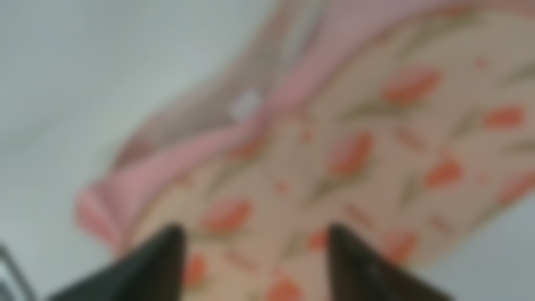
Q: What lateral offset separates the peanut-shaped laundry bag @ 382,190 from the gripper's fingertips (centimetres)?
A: right: 7.1
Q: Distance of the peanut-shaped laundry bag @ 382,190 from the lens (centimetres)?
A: 26.0
